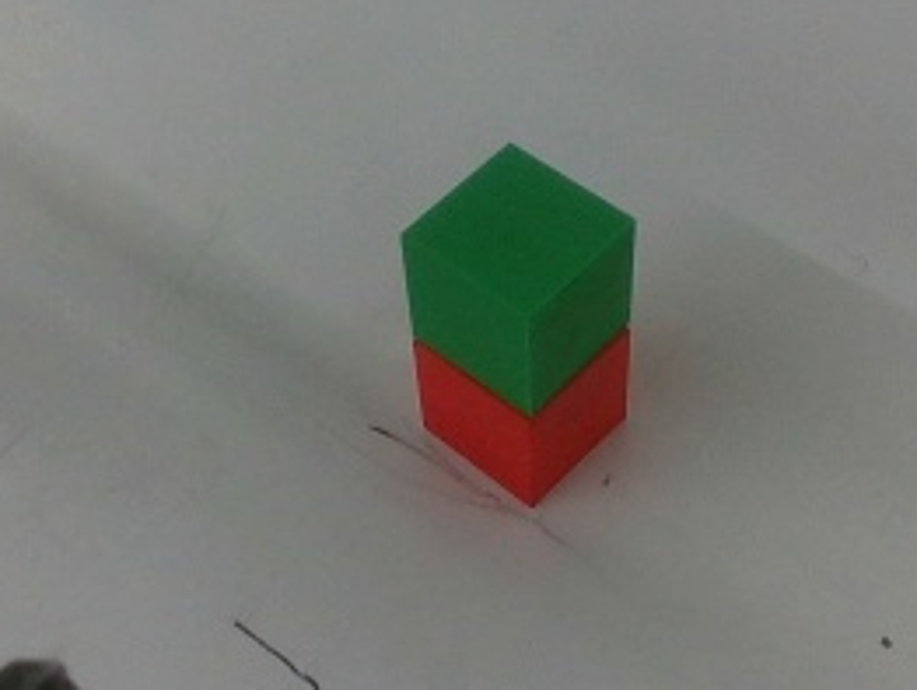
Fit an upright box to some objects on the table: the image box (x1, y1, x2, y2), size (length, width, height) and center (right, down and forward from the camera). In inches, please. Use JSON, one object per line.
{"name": "red cube", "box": [413, 329, 630, 504], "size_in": [2.7, 1.3, 1.9], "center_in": [0.9, 1.1, 20.3]}

